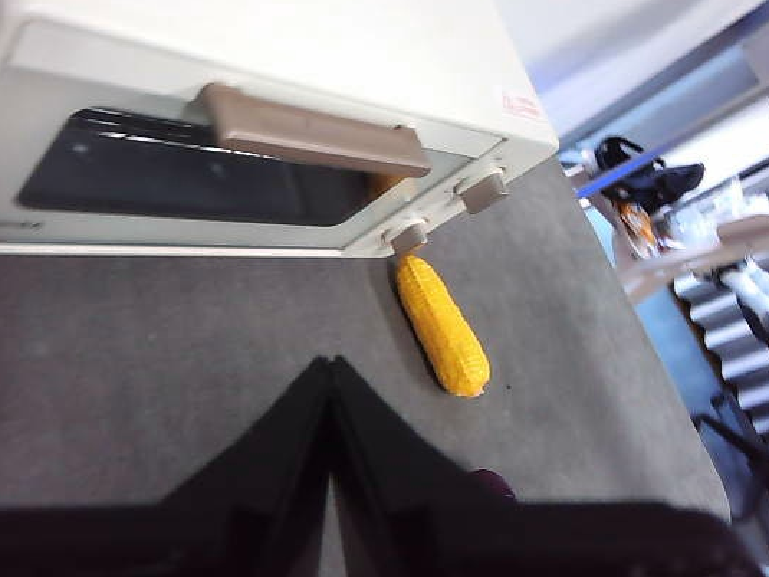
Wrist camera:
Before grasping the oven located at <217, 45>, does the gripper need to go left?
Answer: Yep
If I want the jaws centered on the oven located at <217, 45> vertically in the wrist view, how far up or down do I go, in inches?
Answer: 2.2 inches up
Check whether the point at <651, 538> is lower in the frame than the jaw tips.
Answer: Yep
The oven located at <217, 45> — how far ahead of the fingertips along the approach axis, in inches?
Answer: 6.6 inches
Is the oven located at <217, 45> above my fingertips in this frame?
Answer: Yep
